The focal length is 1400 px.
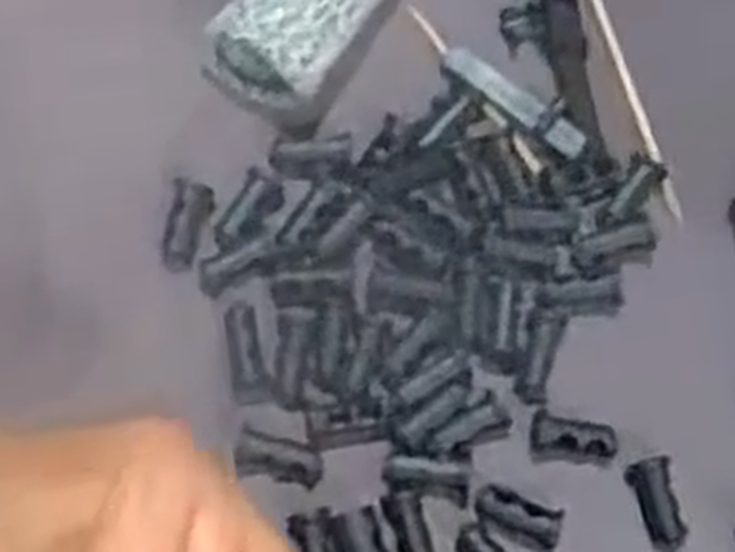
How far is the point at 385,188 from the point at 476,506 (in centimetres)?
6.6

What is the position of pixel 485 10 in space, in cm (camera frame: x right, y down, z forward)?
(2.5, -5.7, 29.9)

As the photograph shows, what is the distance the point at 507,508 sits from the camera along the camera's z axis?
27.3 centimetres

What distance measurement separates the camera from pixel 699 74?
0.973ft

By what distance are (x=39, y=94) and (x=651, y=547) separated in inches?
6.08

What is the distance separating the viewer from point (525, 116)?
29.2cm

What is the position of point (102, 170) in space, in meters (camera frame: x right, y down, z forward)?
(-0.054, -0.022, 0.285)

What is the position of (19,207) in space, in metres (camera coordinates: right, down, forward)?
(-0.070, -0.014, 0.282)

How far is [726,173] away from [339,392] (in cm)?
9.3

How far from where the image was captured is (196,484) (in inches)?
8.88

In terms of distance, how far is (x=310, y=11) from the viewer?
0.28 metres

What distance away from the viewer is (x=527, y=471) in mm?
279

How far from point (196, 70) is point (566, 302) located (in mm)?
91

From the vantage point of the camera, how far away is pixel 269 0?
28.2 cm

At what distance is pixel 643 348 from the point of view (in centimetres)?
28.6

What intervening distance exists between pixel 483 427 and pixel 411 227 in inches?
1.67

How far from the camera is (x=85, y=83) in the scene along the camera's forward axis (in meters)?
0.29

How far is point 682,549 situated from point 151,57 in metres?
0.15
